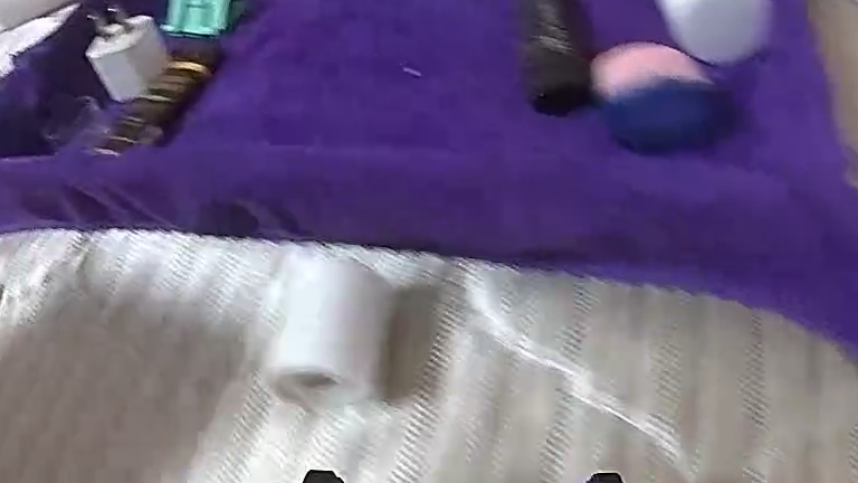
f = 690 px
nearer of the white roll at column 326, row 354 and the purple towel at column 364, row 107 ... The white roll
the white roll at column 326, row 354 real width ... 2.6 cm
